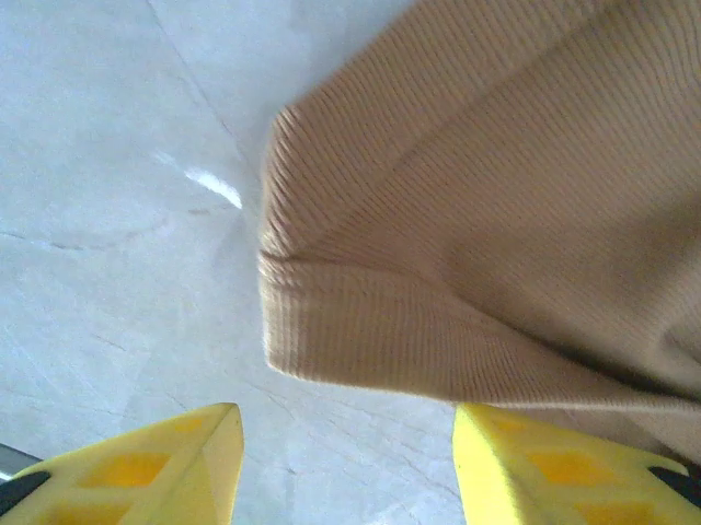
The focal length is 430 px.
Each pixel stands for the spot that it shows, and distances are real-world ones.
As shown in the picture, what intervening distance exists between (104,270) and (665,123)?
0.151 meters

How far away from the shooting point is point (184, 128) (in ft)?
0.342

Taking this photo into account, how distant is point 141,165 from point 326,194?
50 mm

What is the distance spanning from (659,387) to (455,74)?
0.351 ft

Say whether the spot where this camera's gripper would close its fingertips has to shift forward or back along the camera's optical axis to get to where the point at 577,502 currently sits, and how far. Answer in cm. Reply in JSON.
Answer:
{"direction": "back", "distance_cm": 3.6}

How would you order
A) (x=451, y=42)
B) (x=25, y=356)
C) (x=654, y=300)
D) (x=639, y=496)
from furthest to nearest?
1. (x=25, y=356)
2. (x=654, y=300)
3. (x=451, y=42)
4. (x=639, y=496)

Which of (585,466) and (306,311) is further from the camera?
(306,311)

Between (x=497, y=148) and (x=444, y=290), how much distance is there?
0.038m

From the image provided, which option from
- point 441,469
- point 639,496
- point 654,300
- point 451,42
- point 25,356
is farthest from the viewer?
point 441,469

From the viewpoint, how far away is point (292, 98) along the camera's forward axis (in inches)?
3.96

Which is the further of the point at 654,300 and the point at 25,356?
the point at 25,356

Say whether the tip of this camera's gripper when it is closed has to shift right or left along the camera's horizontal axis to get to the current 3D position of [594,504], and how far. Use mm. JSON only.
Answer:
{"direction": "right", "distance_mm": 33}

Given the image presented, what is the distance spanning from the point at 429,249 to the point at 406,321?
1.9cm

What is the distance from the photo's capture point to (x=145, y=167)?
10.9 centimetres

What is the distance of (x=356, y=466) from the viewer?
165 millimetres

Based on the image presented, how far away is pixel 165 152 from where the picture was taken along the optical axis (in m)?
0.107

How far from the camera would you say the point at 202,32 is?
0.094 m

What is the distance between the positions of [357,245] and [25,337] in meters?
0.115

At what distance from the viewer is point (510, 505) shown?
0.211 feet

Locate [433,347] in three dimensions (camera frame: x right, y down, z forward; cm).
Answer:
(2.3, 2.1, 10.9)

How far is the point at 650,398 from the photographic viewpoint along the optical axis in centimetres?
12.2

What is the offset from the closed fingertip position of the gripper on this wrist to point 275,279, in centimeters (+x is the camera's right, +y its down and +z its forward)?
(-1.7, -3.2, 0.7)

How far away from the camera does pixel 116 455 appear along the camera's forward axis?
70 millimetres

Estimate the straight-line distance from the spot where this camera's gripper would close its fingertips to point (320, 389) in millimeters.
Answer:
54

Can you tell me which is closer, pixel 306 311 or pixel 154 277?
pixel 306 311

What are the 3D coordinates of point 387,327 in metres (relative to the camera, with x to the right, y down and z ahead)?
(0.011, 0.016, 0.106)

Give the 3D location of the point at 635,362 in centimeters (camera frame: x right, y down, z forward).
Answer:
(8.2, 2.8, 11.9)
